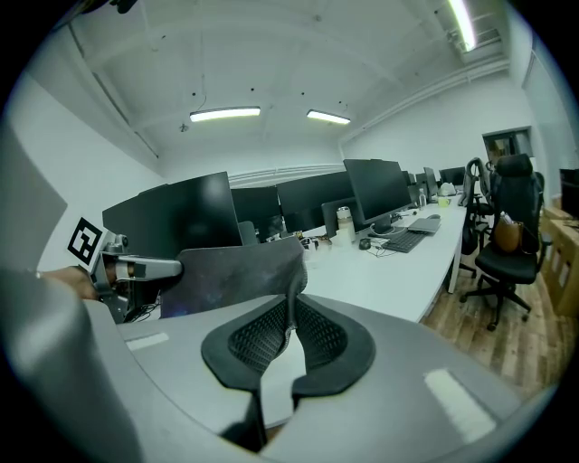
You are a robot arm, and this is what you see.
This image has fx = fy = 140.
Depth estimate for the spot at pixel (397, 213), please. 40.3 inches
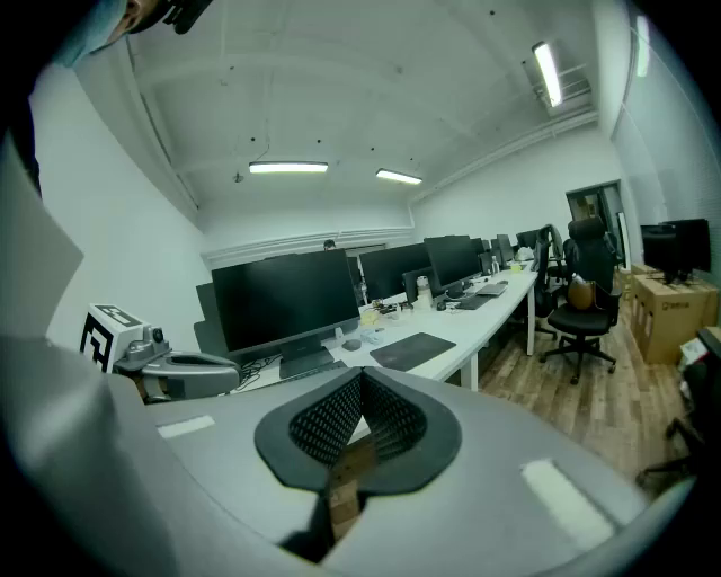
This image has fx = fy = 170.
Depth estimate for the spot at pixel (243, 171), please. 97.9 inches
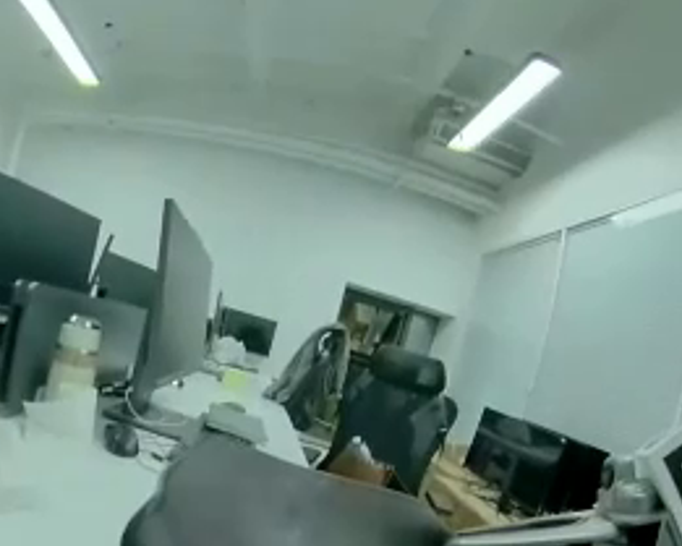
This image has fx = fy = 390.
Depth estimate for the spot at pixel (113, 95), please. 151.9 inches
